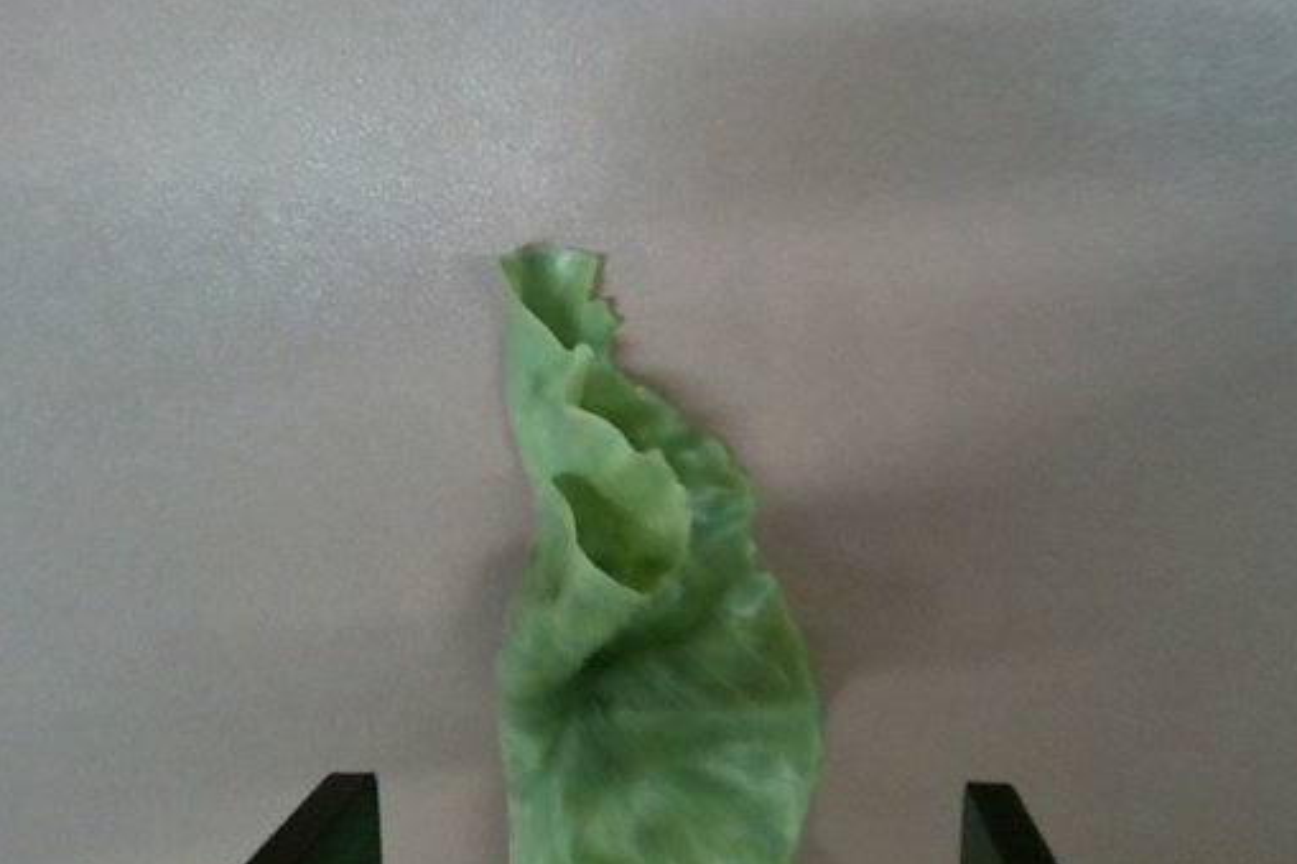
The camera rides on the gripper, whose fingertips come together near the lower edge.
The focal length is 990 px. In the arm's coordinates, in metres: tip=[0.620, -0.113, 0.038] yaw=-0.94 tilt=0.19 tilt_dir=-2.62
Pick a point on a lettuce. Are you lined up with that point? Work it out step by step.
Lettuce: at (638, 727)
Going straight down, the gripper lands at: (685, 721)
Error right in the image ≈ -0.010 m
Error up in the image ≈ -0.002 m
Image right, in the arm's axes = (cos(yaw), sin(yaw)) = (cos(-0.94), sin(-0.94)) = (0.590, -0.808)
Image up, in the arm's axes = (-sin(yaw), cos(yaw)) = (0.808, 0.590)
Move = error right · image right + error up · image up = -0.010 · (0.590, -0.808) + (-0.002) · (0.808, 0.590) = (-0.008, 0.007) m
Target = tip + move = (0.620, -0.113) + (-0.008, 0.007) = (0.612, -0.106) m
Length of the move = √((-0.008)² + 0.007²) = 0.011 m
Lined up (within 0.02 m)? 0.011 < 0.02, so yes
